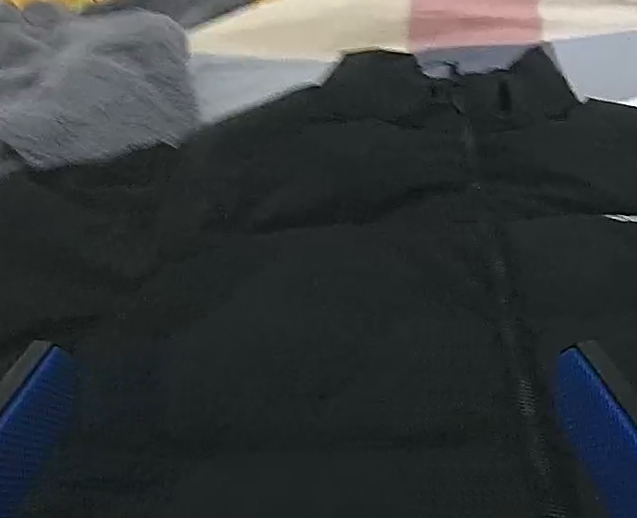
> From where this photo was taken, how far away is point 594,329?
27.6 centimeters
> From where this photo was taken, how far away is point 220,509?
22.9 centimeters
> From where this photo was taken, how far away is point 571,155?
38.6 centimeters
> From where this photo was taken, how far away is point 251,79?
59.9 centimeters
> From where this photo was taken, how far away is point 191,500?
23.5 centimeters
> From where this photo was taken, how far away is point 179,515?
22.8 centimeters
